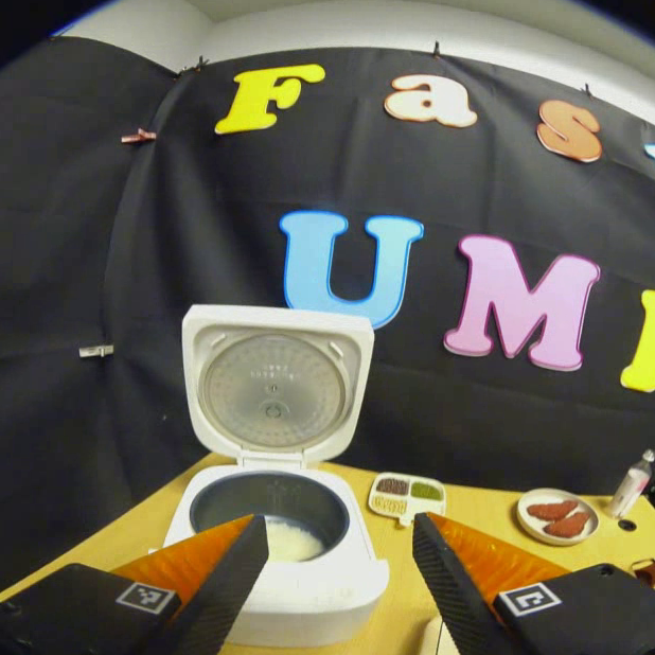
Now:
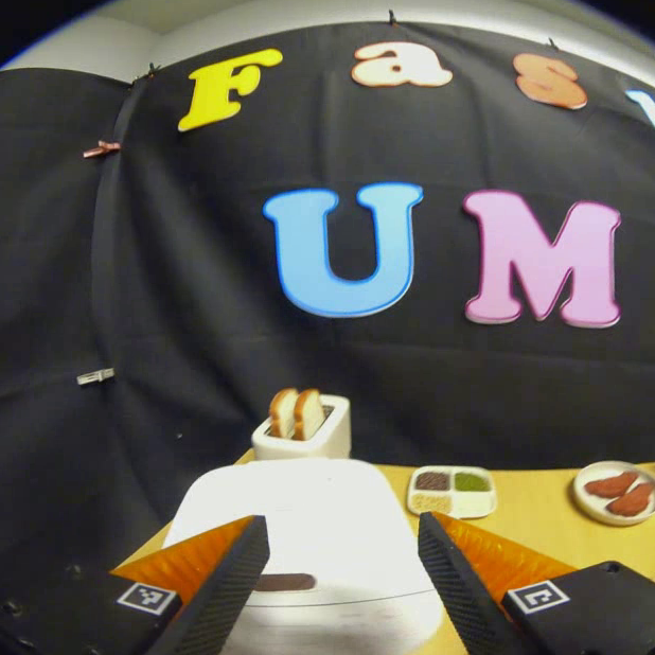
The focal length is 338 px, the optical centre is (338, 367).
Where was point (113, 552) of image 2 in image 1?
[86, 521]
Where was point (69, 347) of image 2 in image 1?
[76, 320]
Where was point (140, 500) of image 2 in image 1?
[118, 475]
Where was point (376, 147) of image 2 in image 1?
[391, 180]
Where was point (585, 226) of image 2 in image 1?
[565, 278]
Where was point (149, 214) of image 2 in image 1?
[173, 209]
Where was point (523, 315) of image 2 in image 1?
[493, 351]
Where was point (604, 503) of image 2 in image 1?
[542, 525]
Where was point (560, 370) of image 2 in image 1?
[519, 402]
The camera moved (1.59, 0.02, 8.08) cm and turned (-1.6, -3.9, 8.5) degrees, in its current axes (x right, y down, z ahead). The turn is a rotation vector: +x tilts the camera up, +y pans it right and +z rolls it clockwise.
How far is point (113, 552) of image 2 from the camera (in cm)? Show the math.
In image 1: (86, 521)
Lens distortion: too large to triangulate
Depth by eye ≈ 65.1 cm
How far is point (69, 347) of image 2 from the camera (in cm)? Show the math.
In image 1: (76, 320)
Lens distortion: too large to triangulate
Depth by eye ≈ 63.4 cm
